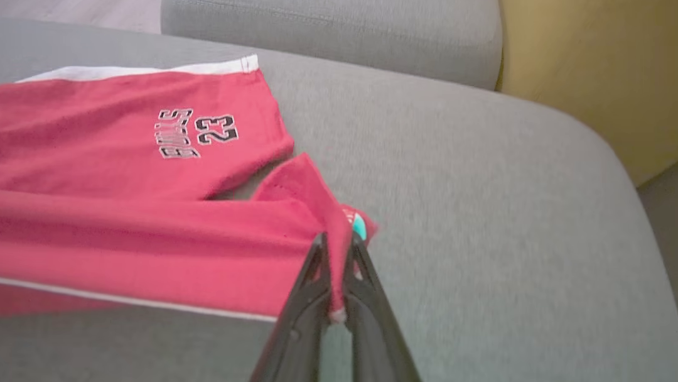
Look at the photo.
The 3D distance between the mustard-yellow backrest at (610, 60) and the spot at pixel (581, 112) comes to 8.0 cm.
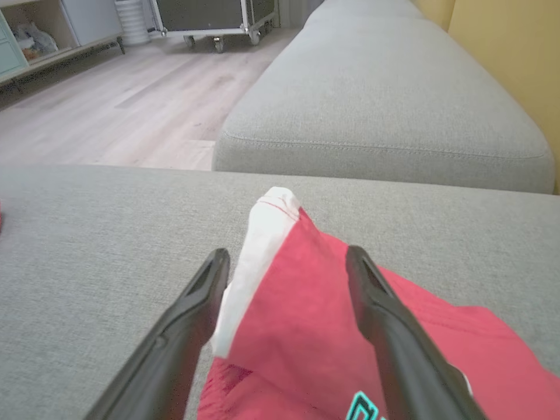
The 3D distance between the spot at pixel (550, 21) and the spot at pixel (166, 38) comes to 325.4 cm.
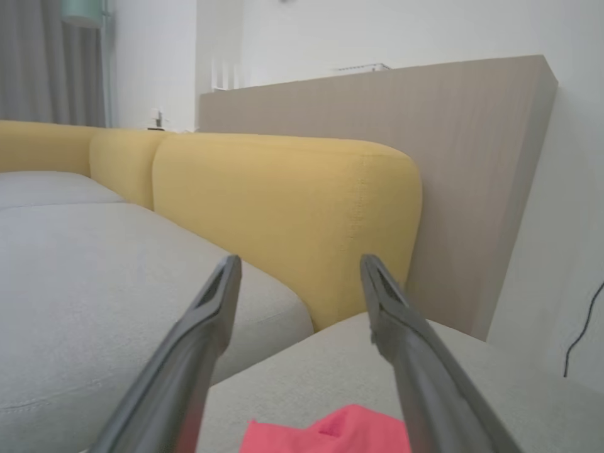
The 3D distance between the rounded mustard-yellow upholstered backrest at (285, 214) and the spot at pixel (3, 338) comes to 55.4 cm.
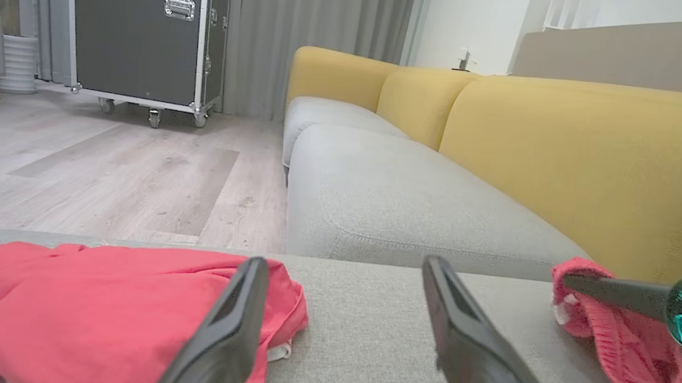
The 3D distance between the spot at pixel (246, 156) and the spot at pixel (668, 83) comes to 184.0 cm.
